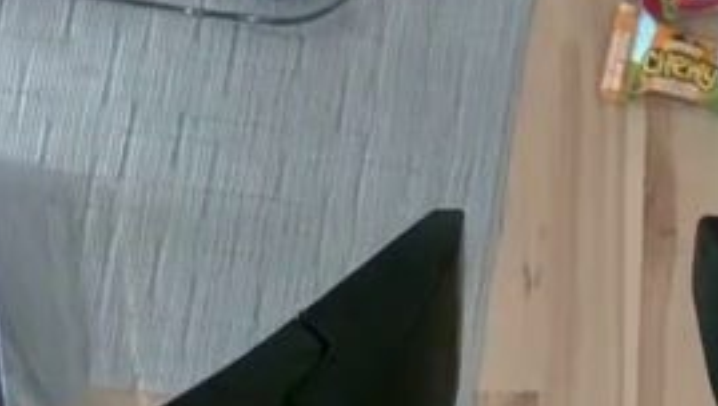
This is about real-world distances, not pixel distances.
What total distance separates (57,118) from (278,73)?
9.4 cm

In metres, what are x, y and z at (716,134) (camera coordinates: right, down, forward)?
(0.162, -0.030, 0.372)

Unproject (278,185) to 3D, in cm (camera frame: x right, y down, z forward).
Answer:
(-3.3, -0.8, 38.6)

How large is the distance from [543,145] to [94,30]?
7.84 inches

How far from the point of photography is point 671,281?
0.376m

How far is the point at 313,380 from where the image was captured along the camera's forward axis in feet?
0.224

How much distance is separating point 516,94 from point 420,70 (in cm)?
4.4

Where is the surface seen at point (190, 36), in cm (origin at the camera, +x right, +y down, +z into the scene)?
(-7.1, -7.3, 38.6)

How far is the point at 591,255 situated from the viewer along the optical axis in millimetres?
378

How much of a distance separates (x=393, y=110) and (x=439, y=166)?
3.2 cm

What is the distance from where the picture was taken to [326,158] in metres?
0.384

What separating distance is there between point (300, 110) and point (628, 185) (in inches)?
5.86

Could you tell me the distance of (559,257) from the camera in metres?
0.379

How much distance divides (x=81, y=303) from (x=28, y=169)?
60 mm

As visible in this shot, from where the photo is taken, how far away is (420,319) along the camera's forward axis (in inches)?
3.06

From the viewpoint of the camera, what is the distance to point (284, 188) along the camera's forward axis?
0.386 metres

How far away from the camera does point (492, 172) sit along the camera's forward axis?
0.380 m

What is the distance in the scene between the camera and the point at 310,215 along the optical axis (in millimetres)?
386
